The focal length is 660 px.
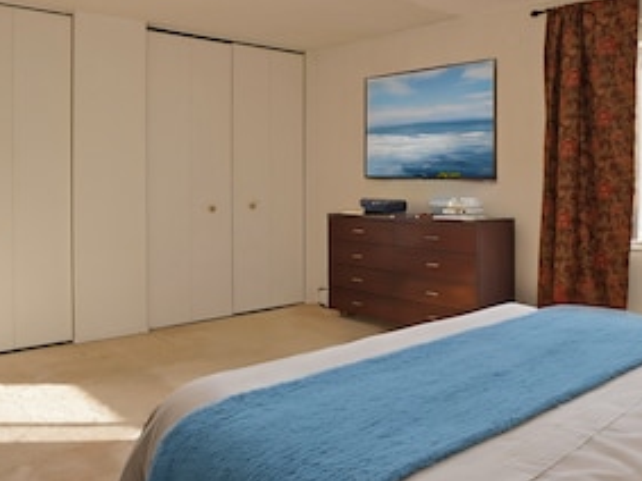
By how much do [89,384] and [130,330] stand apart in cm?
128

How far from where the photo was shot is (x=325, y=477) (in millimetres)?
1390

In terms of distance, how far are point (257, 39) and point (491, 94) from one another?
7.18 feet

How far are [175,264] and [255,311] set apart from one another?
83cm

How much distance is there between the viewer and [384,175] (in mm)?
5448

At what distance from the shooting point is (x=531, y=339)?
7.35ft

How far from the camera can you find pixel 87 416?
11.6 feet

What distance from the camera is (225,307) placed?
585cm

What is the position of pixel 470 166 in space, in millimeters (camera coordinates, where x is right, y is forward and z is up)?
(1112, 4717, 544)

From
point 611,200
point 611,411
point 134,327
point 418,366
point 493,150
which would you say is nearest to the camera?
point 611,411

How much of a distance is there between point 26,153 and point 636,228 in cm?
405

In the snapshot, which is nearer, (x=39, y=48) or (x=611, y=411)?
(x=611, y=411)

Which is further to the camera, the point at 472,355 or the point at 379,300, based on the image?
the point at 379,300

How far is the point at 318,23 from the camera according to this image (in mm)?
5019

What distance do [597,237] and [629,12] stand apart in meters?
1.38

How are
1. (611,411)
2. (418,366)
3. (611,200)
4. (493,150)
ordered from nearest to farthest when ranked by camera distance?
(611,411) → (418,366) → (611,200) → (493,150)

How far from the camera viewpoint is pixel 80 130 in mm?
5030

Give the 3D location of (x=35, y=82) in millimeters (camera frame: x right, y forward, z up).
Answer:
(-1879, 4853, 1088)

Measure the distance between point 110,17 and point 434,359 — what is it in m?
4.00

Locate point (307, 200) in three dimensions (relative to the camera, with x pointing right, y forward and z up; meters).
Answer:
(-0.09, 6.27, 0.38)

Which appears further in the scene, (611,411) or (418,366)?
(418,366)

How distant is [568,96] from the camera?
3861 mm

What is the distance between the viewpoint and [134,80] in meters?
5.18
